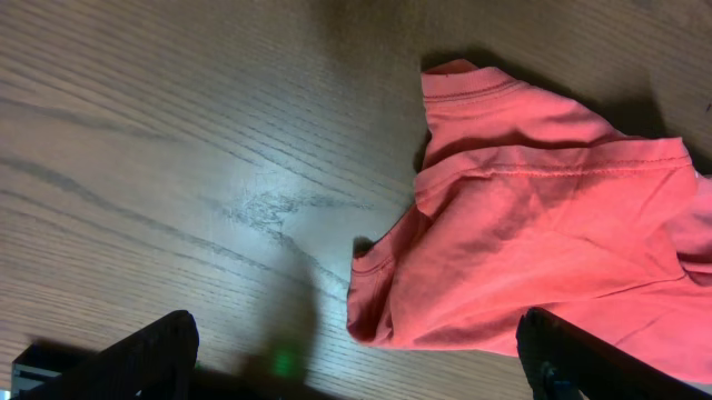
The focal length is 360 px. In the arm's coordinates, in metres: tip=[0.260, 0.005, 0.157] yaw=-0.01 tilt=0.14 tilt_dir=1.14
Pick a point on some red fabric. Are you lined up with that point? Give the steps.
Red fabric: at (557, 221)
Spot straight below the gripper: (343, 171)
Gap right in the picture ≈ 0.145 m
Gap up in the picture ≈ -0.028 m
Picture right, in the arm's axes = (cos(yaw), sin(yaw)) = (cos(-0.01), sin(-0.01)) = (1.000, -0.010)
Picture up, in the arm's axes = (-sin(yaw), cos(yaw)) = (0.010, 1.000)
Move = gap right · picture right + gap up · picture up = 0.145 · (1.000, -0.010) + (-0.028) · (0.010, 1.000) = (0.145, -0.029) m
Goal = tip + move = (0.260, 0.005) + (0.145, -0.029) = (0.405, -0.024) m
Length of the move = √(0.145² + (-0.029)²) = 0.148 m
Lined up (within 0.02 m)? 0.148 ≥ 0.02, so no
